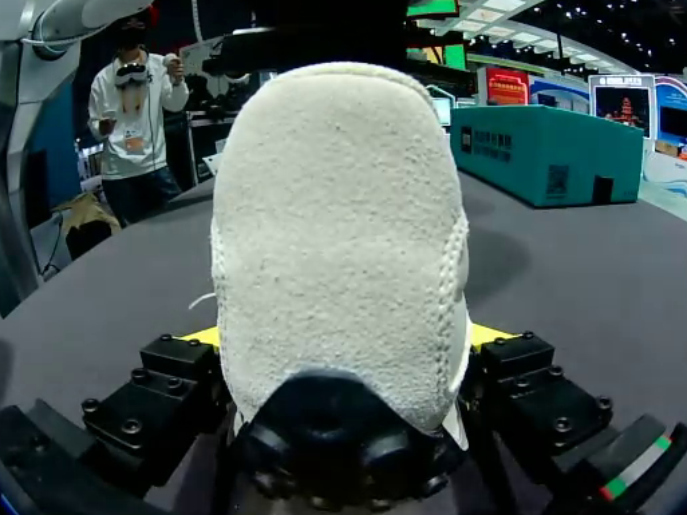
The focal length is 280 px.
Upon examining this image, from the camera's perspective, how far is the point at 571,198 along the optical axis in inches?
12.19

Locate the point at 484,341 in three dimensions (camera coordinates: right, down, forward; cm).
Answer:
(4.6, 3.0, 8.4)

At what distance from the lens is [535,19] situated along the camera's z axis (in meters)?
3.907

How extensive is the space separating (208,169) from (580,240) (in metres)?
2.161

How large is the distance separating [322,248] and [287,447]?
0.042 meters

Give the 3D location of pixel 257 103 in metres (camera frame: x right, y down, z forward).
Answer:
(-0.020, -0.035, 0.057)

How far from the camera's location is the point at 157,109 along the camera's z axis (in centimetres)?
98.8

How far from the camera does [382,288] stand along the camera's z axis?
0.056 meters

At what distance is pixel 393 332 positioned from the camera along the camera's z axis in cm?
5.6

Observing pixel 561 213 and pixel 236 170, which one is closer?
pixel 236 170

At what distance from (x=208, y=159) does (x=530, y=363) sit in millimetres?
2185

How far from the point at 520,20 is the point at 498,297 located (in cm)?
822.3

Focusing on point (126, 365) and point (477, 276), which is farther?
point (477, 276)

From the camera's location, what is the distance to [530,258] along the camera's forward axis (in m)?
0.211

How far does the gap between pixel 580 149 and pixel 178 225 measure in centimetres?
58.1

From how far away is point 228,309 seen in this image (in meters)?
0.063

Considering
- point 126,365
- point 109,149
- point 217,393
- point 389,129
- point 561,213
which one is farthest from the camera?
point 109,149

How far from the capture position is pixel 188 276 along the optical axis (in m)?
0.224

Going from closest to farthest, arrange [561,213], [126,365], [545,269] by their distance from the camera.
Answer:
[126,365] → [545,269] → [561,213]

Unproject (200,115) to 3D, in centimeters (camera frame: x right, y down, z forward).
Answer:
(-108.9, -102.8, 173.9)

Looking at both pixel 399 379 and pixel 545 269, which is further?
pixel 545 269

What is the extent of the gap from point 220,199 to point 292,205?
19 mm

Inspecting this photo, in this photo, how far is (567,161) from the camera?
28.4cm
